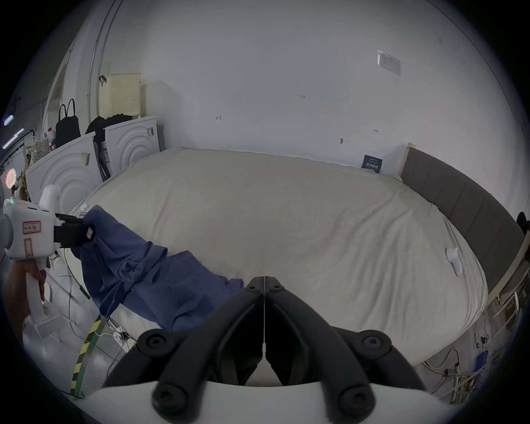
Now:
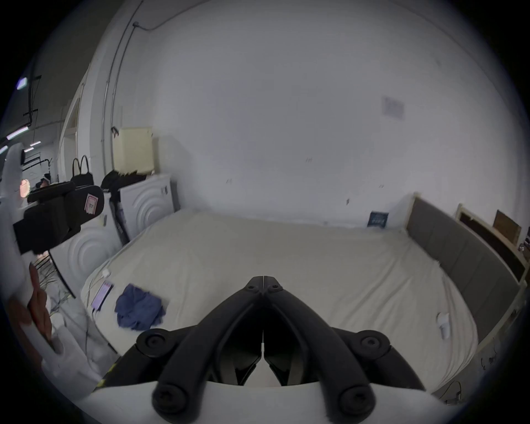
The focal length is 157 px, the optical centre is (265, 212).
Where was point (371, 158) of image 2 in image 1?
[366, 102]
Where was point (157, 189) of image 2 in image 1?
[143, 130]
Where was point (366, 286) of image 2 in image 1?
[368, 206]
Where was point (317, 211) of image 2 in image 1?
[310, 148]
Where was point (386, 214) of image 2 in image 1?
[380, 161]
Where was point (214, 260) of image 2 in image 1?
[199, 178]
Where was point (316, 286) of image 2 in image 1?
[313, 199]
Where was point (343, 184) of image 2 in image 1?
[337, 123]
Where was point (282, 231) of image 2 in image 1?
[273, 160]
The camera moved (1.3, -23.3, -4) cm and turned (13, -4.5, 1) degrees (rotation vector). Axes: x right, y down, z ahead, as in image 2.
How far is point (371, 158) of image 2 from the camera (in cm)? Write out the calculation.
Same point in image 1: (366, 102)
Lens distortion: too large to triangulate
Depth by eye ≈ 96.3 cm
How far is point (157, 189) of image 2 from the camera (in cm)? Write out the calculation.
Same point in image 1: (143, 130)
Lens distortion: too large to triangulate
Depth by eye ≈ 116.0 cm
